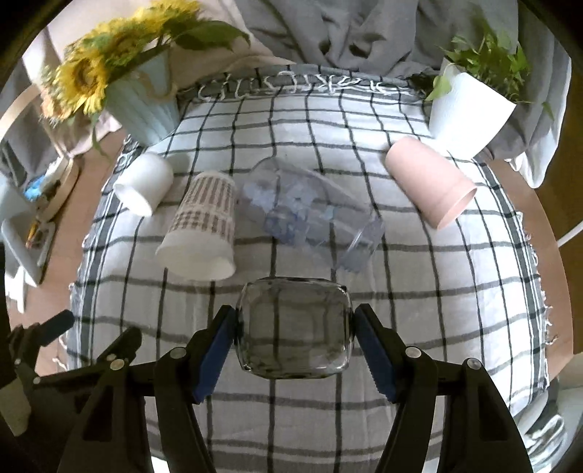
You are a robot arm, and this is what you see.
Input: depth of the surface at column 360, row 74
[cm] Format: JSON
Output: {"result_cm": 33.7}
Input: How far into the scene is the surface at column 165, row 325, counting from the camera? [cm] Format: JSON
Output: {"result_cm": 19.7}
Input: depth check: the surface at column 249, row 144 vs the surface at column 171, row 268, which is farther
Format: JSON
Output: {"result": "surface at column 249, row 144"}
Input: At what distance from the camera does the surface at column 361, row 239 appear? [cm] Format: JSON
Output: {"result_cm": 17.0}
